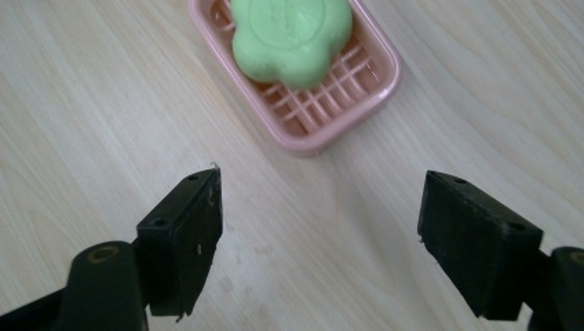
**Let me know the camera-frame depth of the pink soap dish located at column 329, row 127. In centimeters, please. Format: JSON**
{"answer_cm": 16.6}

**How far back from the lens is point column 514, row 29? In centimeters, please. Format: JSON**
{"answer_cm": 19.0}

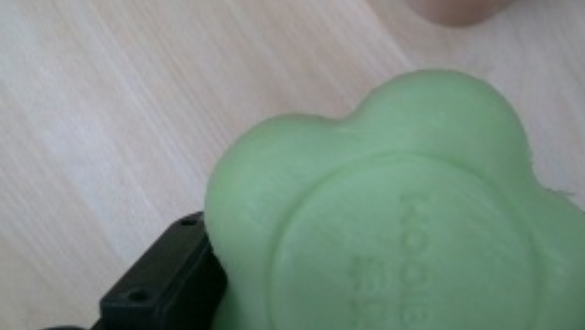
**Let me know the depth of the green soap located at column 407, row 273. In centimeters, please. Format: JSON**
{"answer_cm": 6.6}

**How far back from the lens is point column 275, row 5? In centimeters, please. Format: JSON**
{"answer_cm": 17.5}

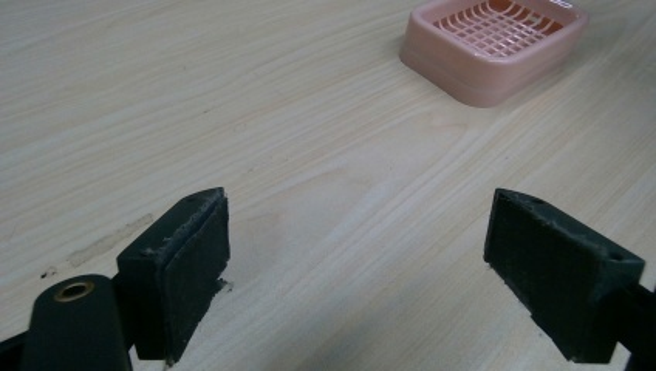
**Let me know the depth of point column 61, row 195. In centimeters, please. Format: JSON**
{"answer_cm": 17.5}

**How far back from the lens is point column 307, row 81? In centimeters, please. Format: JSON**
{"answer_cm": 23.9}

